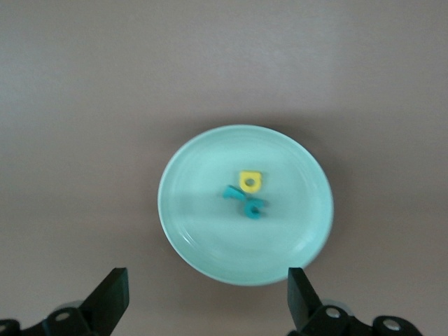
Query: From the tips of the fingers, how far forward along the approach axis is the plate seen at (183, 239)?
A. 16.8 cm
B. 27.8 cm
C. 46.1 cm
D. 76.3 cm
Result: A
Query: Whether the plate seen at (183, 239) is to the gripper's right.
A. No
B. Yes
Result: A
